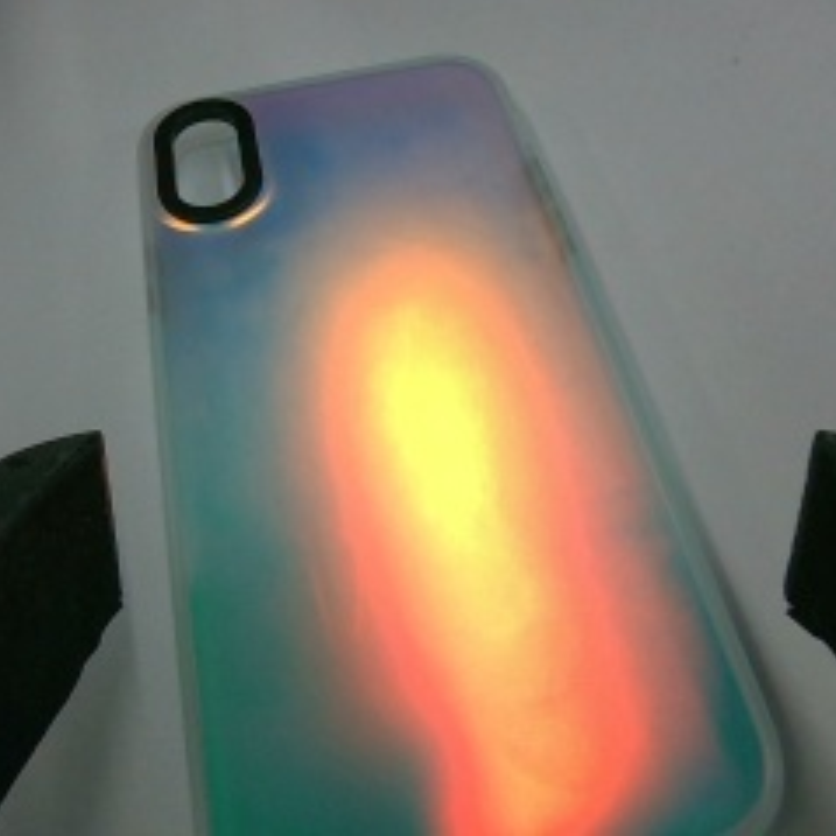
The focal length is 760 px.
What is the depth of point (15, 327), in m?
0.140
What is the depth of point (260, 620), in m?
0.114
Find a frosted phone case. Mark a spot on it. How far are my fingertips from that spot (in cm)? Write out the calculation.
Where the fingertips would meet: pixel (443, 459), depth ≈ 11.2 cm
Frosted phone case: pixel (459, 652), depth ≈ 11.0 cm
Forward = object depth - fingertip depth = 11.0 - 11.2 = -0.2 cm
Right of the fingertips ≈ 0.2 cm
Down from the fingertips ≈ 2.8 cm
Distance = √(forward² + right² + down²) = √((-0.2)² + 0.2² + 2.8²) = 2.8 cm
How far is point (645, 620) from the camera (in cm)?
11.2
